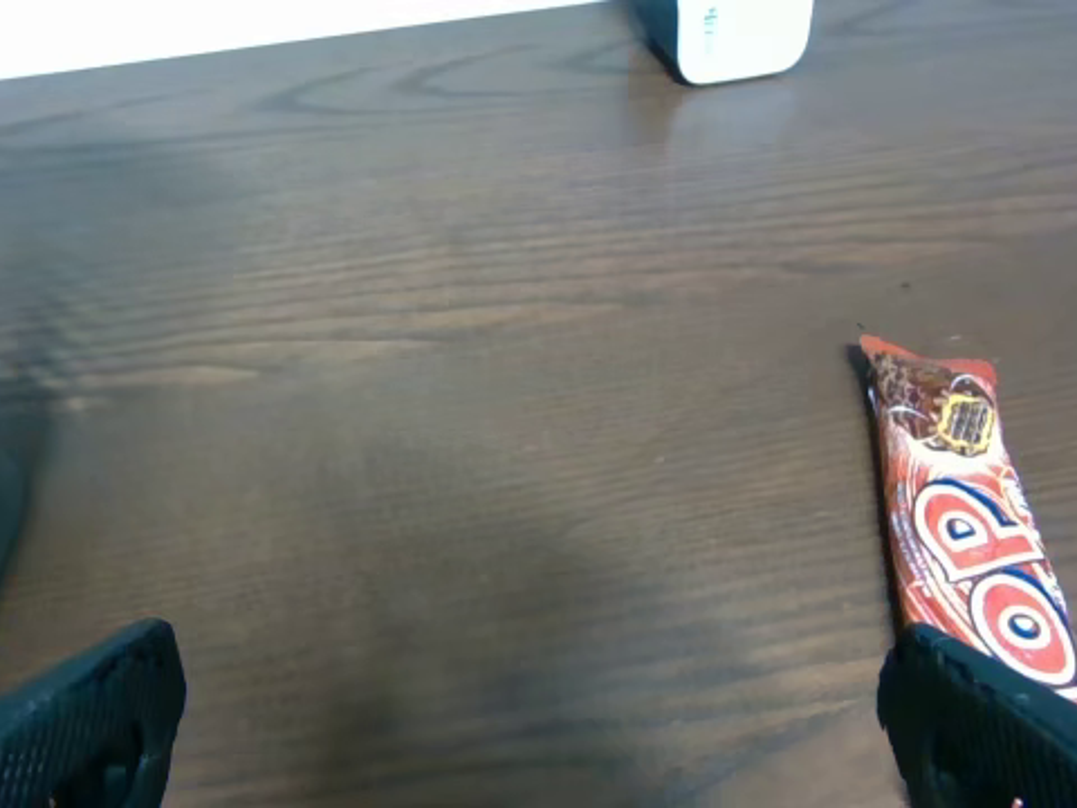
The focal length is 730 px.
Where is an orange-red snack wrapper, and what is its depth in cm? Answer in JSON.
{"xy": [972, 564], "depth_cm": 21.8}
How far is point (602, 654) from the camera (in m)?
0.220
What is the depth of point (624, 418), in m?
0.282
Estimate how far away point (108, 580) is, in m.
0.238
